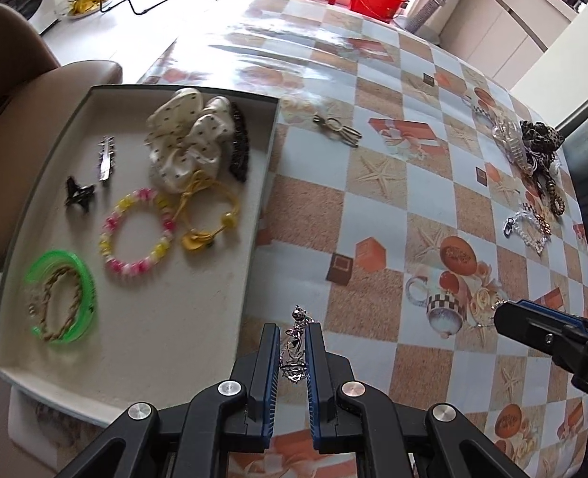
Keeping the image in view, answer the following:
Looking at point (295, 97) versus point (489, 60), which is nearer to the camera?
point (295, 97)

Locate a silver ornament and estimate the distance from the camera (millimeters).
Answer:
(296, 350), 120 millimeters

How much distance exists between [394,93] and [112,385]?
17.53 inches

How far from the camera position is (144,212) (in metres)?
0.22

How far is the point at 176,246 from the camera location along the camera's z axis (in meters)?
0.22

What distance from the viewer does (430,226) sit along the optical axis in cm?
27.3

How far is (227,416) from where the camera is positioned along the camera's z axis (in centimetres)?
6.9

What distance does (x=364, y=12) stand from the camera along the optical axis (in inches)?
50.10

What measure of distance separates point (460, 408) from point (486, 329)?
0.09m

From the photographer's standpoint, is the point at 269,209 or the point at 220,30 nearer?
the point at 269,209

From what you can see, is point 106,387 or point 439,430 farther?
point 106,387

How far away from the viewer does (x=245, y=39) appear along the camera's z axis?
0.33 m

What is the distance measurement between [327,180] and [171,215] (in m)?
0.14

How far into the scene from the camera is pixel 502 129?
350 millimetres

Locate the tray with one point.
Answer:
(259, 213)

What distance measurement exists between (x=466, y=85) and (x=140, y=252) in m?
0.54

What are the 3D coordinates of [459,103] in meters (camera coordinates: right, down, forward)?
(0.261, -0.219, 0.372)

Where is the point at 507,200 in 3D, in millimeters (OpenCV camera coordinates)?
(290, -58, 318)

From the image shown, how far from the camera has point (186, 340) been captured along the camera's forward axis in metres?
0.20
